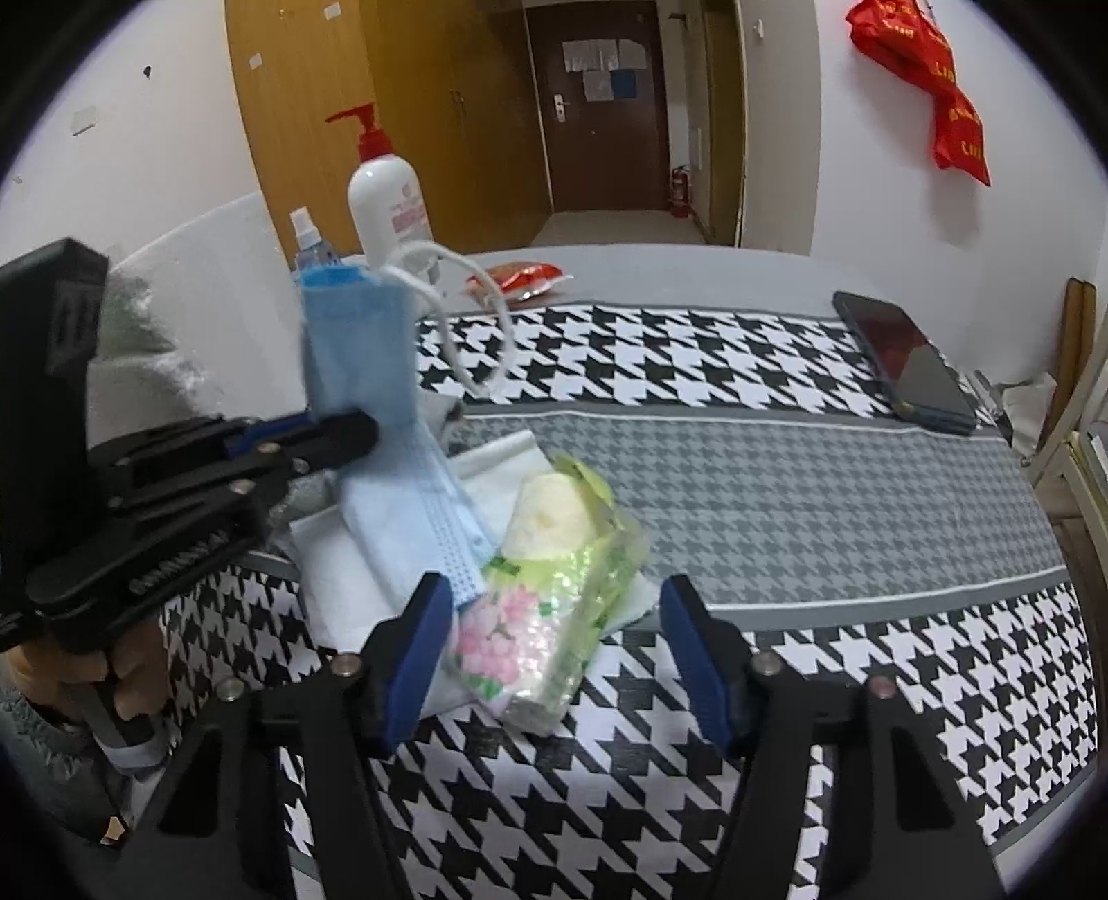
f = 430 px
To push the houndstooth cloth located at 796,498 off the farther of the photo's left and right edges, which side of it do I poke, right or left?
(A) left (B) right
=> (B) right
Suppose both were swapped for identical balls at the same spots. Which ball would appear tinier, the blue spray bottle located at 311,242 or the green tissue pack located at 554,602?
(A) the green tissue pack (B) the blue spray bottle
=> (B) the blue spray bottle
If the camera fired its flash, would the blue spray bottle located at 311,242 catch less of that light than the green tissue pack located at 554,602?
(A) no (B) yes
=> (B) yes
